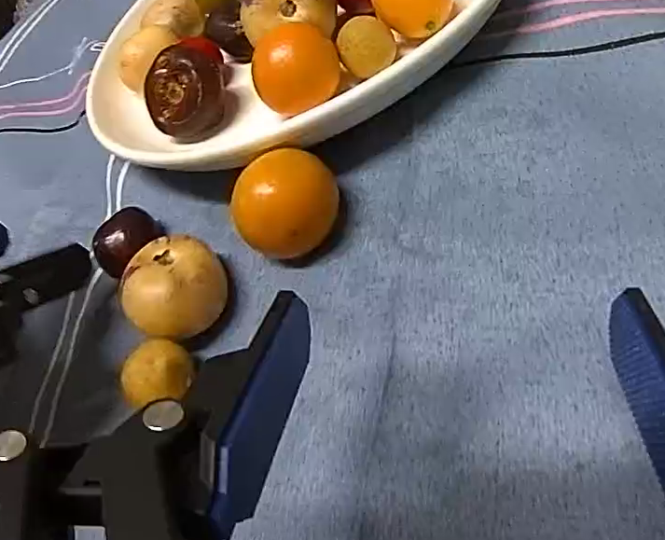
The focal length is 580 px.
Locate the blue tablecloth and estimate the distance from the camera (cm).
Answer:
(658, 152), 16.0 cm

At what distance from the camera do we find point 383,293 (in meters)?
0.18

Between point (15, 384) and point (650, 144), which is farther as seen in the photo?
point (15, 384)

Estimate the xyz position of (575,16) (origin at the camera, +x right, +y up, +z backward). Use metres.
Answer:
(0.099, 0.104, -0.205)

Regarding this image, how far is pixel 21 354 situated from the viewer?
0.25 metres

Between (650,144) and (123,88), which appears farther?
(123,88)

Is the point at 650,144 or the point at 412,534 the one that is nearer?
the point at 412,534

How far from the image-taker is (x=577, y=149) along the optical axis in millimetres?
175

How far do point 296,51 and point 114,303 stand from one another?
0.436 ft

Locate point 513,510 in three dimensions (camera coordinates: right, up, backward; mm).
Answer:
(42, -63, -133)

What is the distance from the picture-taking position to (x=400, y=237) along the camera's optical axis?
0.630 ft

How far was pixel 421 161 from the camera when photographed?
0.20 m

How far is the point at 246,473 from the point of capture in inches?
3.42

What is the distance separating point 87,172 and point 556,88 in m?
0.25

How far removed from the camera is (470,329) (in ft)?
0.54

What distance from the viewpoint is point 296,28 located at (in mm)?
217

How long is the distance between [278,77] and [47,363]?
168 mm

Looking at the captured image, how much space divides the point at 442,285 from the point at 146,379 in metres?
0.10
